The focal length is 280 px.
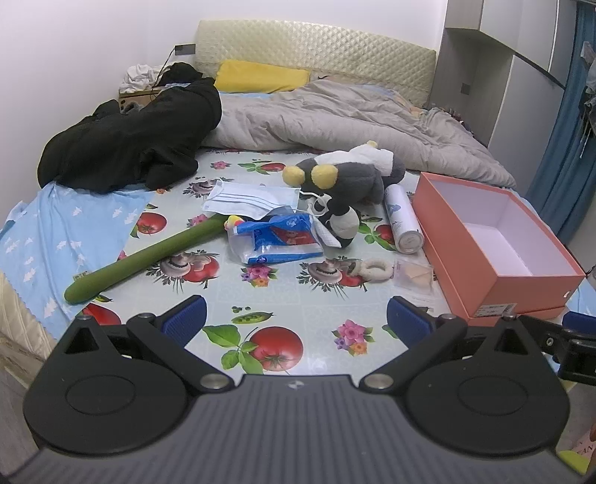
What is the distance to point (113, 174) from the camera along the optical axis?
1.880 ft

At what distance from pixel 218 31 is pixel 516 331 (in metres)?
2.27

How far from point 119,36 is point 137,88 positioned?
0.43 metres

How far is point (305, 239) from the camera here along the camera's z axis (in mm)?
496

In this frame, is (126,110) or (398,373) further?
(126,110)

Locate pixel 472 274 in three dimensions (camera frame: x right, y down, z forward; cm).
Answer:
(27.3, 6.3, 36.7)

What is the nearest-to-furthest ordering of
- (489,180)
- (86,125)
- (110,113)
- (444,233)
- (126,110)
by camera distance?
(444,233)
(86,125)
(110,113)
(126,110)
(489,180)

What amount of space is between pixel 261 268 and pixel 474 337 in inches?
15.78

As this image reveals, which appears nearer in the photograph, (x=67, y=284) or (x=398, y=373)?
(x=398, y=373)

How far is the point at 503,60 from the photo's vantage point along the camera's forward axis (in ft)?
4.34

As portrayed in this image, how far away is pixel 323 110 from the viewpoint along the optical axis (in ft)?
3.49

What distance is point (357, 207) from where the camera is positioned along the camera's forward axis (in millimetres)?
648

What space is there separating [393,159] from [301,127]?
1.028ft

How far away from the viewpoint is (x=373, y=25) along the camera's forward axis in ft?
5.30

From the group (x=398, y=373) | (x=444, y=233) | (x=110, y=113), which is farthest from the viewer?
(x=110, y=113)

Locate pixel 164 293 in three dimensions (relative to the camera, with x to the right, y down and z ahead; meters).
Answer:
(-0.203, 0.090, 0.386)

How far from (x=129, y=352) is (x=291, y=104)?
4.039 feet

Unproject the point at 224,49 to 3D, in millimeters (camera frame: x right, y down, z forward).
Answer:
(-536, -1369, 1680)

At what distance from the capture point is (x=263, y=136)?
0.82 meters

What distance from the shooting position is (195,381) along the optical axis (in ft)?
0.19

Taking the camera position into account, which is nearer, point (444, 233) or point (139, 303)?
point (139, 303)

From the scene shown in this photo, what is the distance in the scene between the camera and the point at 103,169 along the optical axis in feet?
1.88

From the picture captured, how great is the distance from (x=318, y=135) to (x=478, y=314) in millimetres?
662
